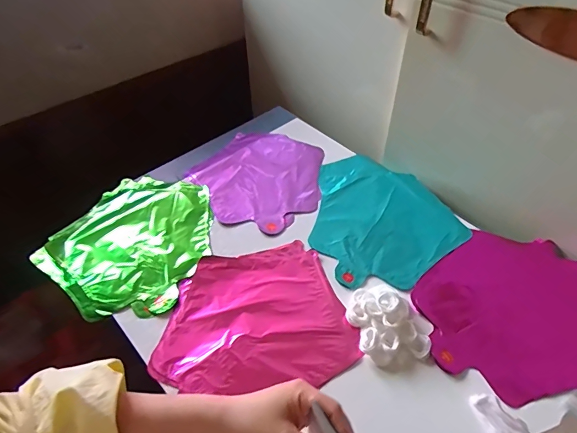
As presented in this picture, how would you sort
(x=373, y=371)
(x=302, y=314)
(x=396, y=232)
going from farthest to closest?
(x=396, y=232) > (x=302, y=314) > (x=373, y=371)

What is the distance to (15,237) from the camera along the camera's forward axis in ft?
3.30

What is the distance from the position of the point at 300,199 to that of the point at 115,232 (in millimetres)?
290

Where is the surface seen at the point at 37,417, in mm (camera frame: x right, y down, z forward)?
(-218, 175, 354)

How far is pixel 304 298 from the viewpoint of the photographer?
545 mm

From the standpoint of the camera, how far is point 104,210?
66.7 centimetres

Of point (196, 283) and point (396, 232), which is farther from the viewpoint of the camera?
point (396, 232)

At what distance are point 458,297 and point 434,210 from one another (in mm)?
163

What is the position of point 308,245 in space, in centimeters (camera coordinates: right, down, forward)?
(3.0, 4.4, 60.5)

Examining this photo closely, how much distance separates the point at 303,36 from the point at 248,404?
3.633 feet

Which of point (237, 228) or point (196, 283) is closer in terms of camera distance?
point (196, 283)

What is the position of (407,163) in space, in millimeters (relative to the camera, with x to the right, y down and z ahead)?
(213, -94, 727)

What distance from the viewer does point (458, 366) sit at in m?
0.48

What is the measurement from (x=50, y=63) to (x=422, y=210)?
2.667ft

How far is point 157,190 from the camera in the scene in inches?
27.59

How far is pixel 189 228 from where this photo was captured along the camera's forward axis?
0.63 meters

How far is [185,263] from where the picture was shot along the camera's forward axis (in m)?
0.58

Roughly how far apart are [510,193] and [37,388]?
26.58 inches

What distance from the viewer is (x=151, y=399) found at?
0.38 meters

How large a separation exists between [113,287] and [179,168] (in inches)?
11.62

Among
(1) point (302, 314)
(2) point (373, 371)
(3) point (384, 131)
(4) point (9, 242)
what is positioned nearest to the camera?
(2) point (373, 371)

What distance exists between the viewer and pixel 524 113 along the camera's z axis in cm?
59.4

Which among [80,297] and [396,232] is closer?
[80,297]
